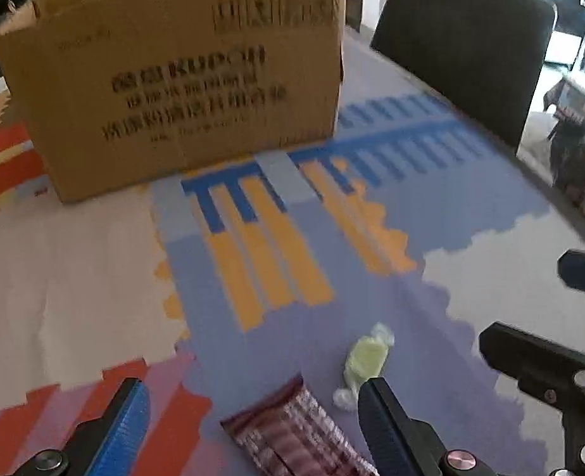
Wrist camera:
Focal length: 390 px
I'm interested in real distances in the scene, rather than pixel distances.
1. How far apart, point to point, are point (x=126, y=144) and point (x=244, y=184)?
0.091 m.
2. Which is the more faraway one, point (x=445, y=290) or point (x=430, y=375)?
Point (x=445, y=290).
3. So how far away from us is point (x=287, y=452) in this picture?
0.154 m.
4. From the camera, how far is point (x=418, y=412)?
0.175 m.
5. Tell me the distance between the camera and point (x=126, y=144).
0.254 m.
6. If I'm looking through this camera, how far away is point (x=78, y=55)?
0.192 m.
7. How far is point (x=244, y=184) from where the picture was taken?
0.286 m.
